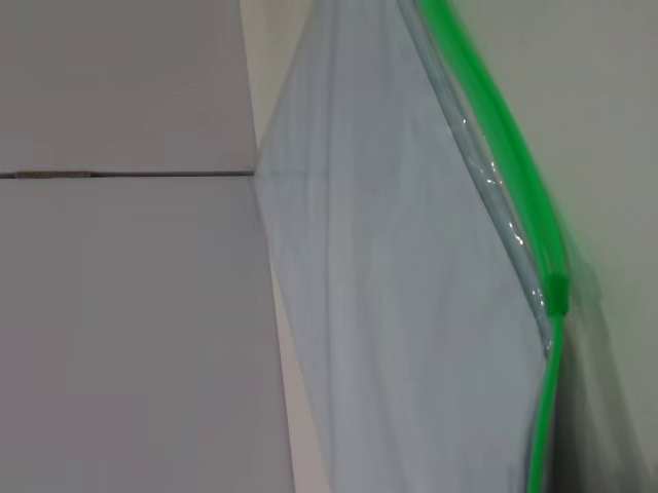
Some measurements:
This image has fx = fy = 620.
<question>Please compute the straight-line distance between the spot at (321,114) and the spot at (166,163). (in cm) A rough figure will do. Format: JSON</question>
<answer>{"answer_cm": 14}</answer>
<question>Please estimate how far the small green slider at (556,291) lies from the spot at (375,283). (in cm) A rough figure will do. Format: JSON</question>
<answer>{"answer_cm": 12}</answer>
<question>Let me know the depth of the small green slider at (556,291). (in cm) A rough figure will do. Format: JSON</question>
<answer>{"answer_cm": 20}</answer>
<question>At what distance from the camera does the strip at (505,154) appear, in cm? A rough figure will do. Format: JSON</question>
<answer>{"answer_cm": 22}</answer>
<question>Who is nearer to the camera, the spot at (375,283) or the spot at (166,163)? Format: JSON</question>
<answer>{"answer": "spot at (375,283)"}</answer>
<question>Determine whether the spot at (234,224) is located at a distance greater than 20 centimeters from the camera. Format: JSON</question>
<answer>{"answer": true}</answer>
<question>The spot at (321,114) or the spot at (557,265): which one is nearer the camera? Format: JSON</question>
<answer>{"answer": "spot at (557,265)"}</answer>
